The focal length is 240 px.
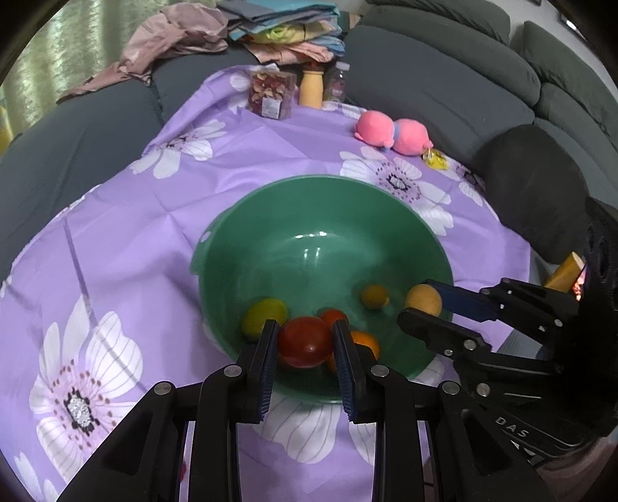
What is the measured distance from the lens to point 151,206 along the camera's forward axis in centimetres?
28.6

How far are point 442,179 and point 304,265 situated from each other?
0.418m

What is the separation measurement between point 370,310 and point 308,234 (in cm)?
10.5

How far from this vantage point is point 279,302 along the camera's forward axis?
0.684 feet

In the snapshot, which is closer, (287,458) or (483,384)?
(483,384)

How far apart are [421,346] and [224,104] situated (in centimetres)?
60.3

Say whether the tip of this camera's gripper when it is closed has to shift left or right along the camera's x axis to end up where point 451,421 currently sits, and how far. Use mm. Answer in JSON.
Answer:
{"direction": "right", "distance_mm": 42}

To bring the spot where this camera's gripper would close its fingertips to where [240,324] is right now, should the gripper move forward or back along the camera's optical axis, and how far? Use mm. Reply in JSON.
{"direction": "forward", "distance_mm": 63}

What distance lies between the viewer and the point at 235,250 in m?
0.211

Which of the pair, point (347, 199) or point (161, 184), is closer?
point (347, 199)

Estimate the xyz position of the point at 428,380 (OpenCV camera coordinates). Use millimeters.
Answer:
(112, 108, 183)

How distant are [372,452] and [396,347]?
0.096m

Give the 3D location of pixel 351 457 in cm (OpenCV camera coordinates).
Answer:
(3.3, 14.4, 13.4)

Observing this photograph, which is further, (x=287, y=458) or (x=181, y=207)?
(x=181, y=207)

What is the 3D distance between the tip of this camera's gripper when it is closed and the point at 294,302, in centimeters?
10.1

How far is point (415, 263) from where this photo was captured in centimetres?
22.3

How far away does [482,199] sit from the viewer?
45.1 cm

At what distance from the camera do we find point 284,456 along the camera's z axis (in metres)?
0.140

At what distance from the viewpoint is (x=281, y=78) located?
15.79 inches

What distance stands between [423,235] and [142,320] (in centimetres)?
27.6

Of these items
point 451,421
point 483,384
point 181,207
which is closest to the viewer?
point 451,421

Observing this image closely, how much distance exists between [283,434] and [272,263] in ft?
0.541

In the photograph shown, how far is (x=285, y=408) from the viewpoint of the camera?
15.1 cm

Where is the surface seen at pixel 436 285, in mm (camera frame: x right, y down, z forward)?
(85, 13, 142)

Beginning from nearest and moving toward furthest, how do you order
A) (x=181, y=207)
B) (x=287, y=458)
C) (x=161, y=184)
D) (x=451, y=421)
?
(x=451, y=421) → (x=287, y=458) → (x=181, y=207) → (x=161, y=184)

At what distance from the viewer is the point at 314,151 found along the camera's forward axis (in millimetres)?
409

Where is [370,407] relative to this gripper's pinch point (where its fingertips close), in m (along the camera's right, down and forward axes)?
(0.020, 0.011, -0.065)
